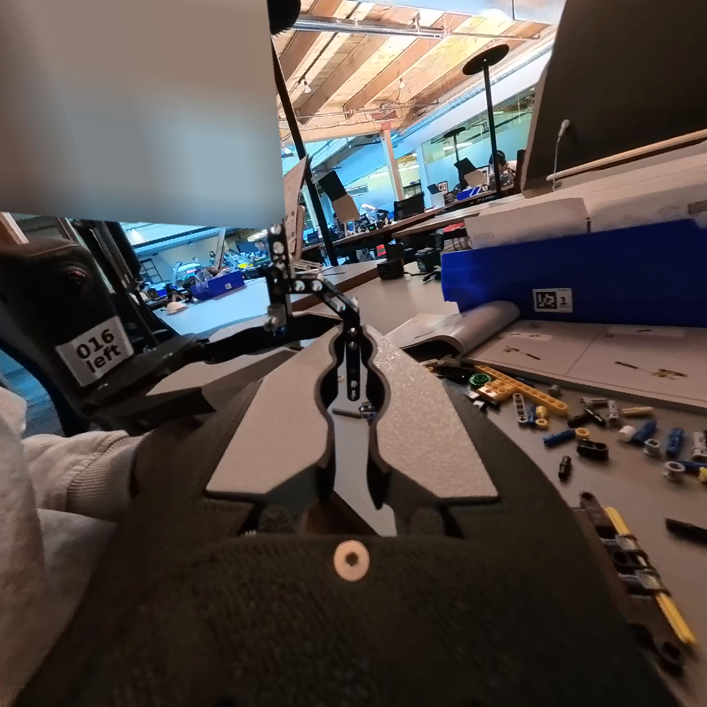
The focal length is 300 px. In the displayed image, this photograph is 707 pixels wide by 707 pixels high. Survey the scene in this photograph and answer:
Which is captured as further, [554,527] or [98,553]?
[98,553]

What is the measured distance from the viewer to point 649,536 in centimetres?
14.6

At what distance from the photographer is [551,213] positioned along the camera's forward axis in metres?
0.304

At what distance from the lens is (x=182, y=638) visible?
42 millimetres

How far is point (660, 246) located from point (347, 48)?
652.9cm

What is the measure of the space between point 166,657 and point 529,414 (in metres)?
0.260

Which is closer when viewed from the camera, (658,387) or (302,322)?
(302,322)

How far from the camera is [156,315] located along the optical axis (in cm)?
181.0

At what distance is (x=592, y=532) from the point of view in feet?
0.480

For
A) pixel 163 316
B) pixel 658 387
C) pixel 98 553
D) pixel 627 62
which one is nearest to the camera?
pixel 98 553

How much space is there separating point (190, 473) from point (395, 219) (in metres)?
3.988

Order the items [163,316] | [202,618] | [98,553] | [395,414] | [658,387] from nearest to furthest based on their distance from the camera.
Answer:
1. [202,618]
2. [395,414]
3. [98,553]
4. [658,387]
5. [163,316]

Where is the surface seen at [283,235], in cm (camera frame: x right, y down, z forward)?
(-2.9, -4.9, 12.2)

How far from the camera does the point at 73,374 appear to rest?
17.7 centimetres

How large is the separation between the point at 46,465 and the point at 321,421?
10.63 inches

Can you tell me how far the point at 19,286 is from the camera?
0.486 feet

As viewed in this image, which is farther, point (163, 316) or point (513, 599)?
point (163, 316)

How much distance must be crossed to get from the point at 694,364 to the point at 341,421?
0.961 feet

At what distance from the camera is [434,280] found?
72.6 cm

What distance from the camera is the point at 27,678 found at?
10.9 centimetres

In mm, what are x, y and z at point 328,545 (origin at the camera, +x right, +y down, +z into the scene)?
(-4, 33, 52)

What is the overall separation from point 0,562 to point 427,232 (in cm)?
260.7

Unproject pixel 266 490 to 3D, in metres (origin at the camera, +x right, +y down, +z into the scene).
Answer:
(-0.019, 0.029, 0.064)
